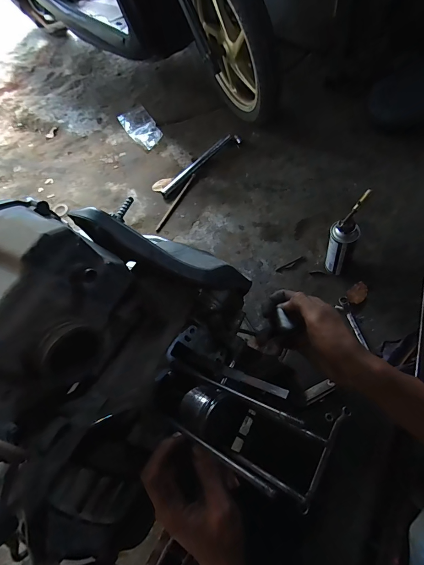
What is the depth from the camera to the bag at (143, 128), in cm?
120.2
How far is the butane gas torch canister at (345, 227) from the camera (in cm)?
77.5
